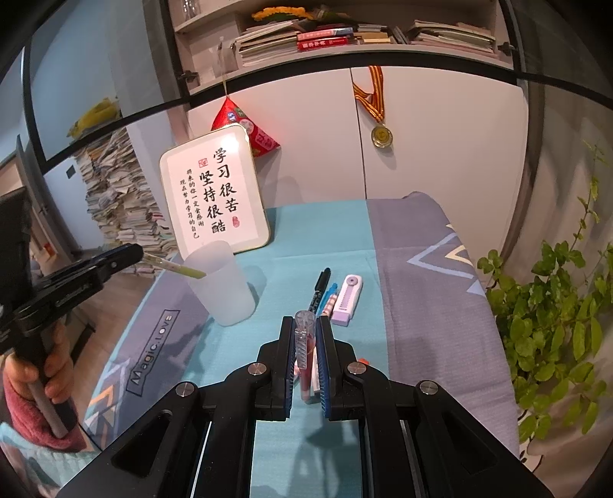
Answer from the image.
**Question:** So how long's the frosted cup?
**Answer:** 0.114 metres

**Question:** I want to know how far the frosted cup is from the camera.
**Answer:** 0.276 metres

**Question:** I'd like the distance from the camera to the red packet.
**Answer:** 0.519 metres

